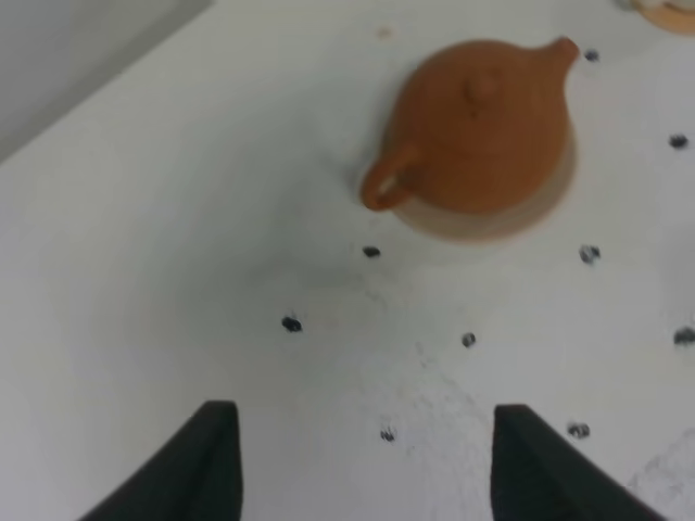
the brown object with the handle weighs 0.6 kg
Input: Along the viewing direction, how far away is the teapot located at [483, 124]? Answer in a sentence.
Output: Measured from the camera, the teapot located at [483, 124] is 0.318 metres away.
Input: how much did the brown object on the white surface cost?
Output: can't tell what it cost from a photo.
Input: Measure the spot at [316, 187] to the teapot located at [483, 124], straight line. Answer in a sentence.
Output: A straight line from the spot at [316, 187] to the teapot located at [483, 124] would be 0.116 metres long.
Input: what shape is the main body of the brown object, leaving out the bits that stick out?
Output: rounded, like a squashed ball
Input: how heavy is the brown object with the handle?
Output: 0.6 kg
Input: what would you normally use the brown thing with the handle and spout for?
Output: it's for brewing and pouring tea.
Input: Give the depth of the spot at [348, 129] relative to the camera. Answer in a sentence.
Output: The photo places the spot at [348, 129] at a depth of 0.405 metres.
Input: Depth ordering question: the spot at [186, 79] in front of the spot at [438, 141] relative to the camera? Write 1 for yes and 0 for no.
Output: 0
